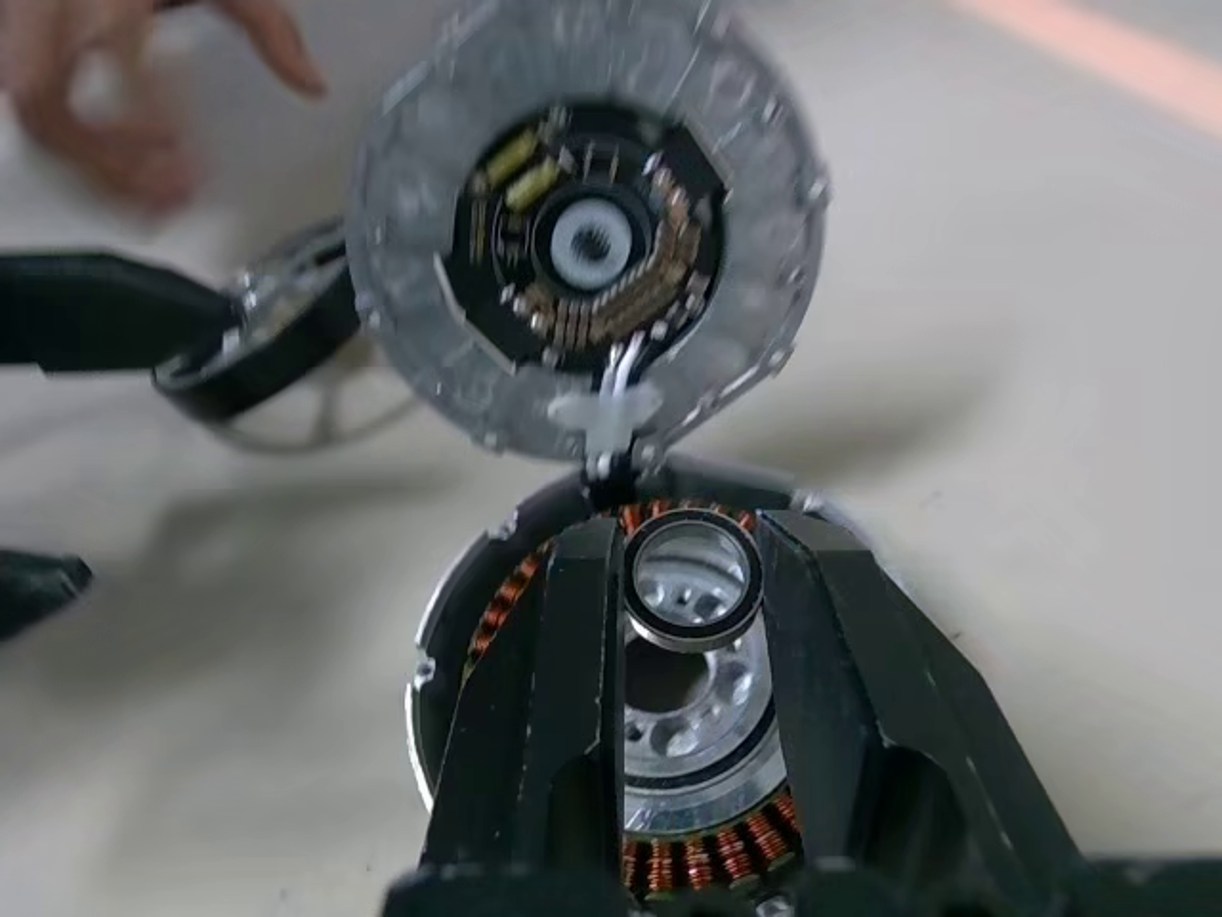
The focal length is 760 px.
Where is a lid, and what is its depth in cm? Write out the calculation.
Location: (592, 190)
Edges: (348, 234), (821, 234)
Span in pixels = 821 - 348 = 473 px
Actual span ~ 8.4 cm
Distance = focal length * actual span / span in pixels = 760 * 8.4 / 473 = 13.5 cm
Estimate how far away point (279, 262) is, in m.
0.250
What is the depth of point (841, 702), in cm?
6.8
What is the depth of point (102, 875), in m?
0.162
